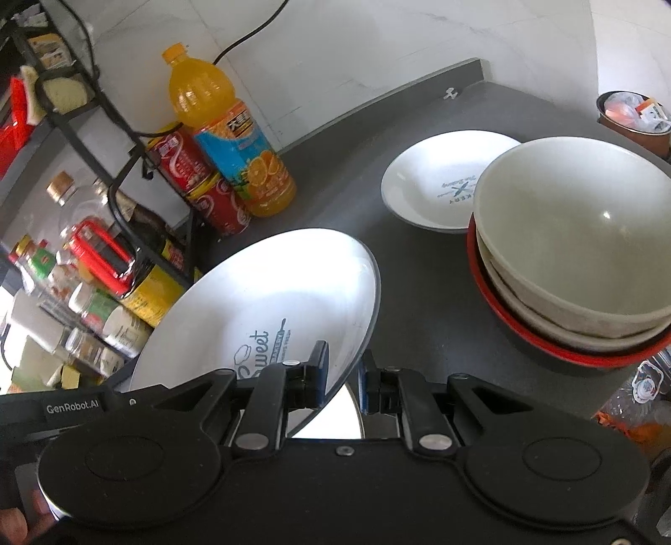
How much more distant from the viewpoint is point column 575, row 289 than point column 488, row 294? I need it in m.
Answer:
0.029
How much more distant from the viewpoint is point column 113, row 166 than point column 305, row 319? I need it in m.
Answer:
0.166
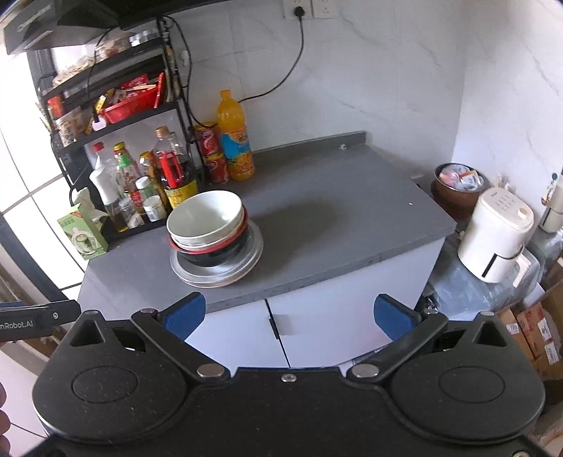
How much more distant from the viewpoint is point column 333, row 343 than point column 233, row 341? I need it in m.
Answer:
0.176
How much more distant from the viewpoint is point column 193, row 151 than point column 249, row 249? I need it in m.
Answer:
0.265
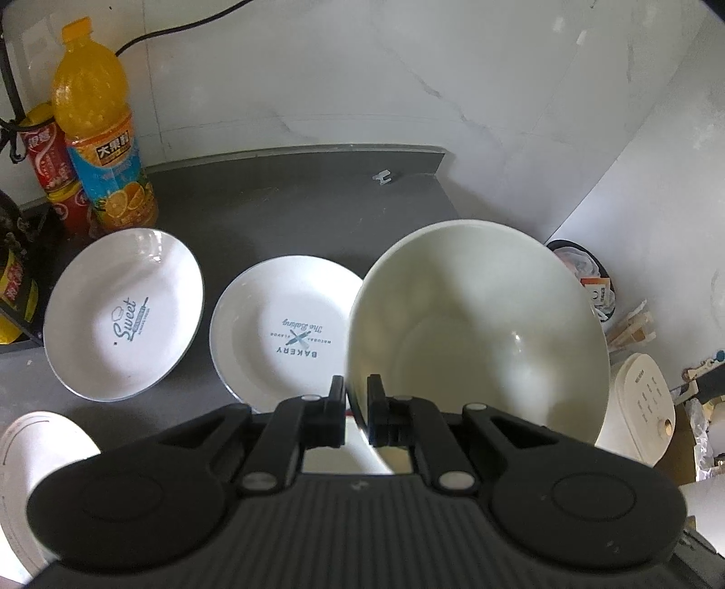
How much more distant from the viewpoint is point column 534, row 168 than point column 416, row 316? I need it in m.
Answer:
0.395
